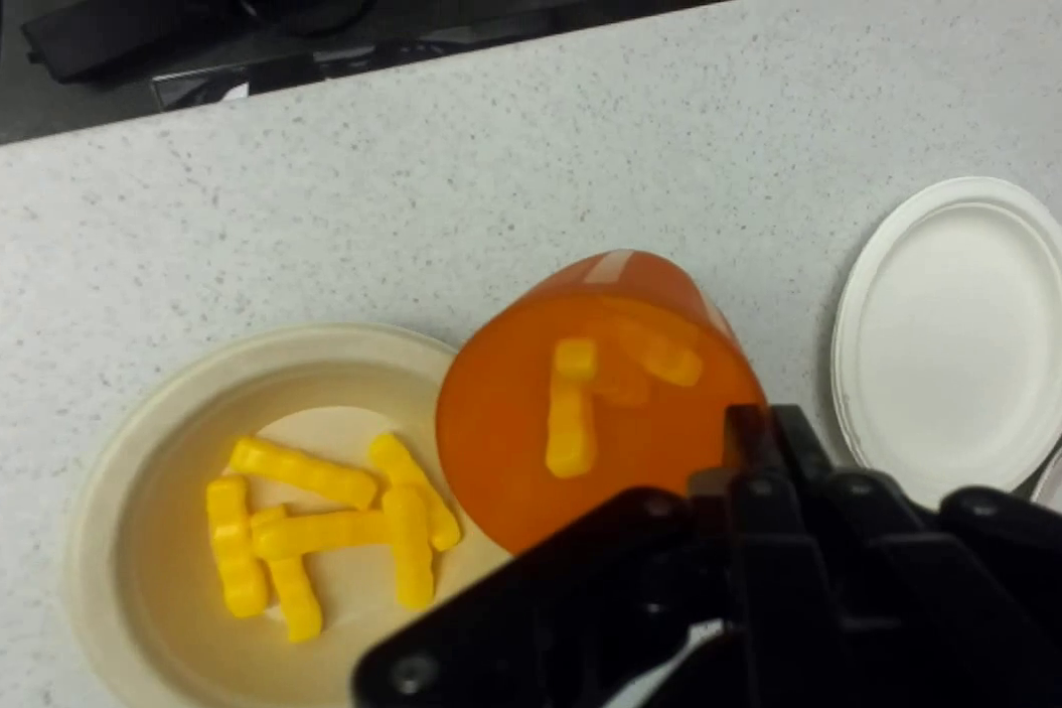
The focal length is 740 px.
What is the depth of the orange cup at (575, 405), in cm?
17.9
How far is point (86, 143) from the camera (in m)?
0.25
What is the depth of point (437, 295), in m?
0.30
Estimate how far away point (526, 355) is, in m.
0.17
